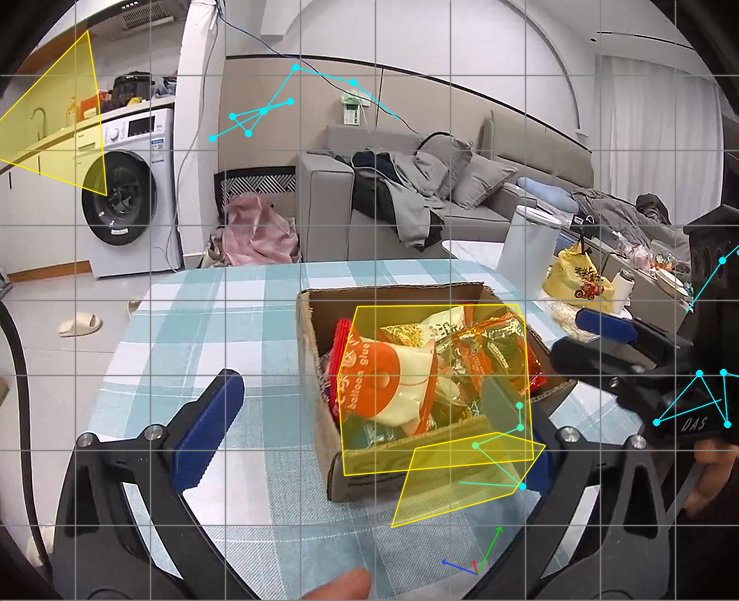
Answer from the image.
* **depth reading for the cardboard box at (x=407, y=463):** 187 millimeters
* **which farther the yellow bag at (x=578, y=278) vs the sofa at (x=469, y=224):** the sofa
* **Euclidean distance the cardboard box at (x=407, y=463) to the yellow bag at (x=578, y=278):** 1003 millimeters
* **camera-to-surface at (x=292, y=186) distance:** 2005 millimeters
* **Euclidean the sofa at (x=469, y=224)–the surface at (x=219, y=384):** 1799 millimeters
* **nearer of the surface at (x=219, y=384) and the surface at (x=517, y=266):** the surface at (x=219, y=384)
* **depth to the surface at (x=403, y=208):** 1424 millimeters
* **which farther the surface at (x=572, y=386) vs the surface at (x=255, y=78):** the surface at (x=255, y=78)
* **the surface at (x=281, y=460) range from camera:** 255 millimeters
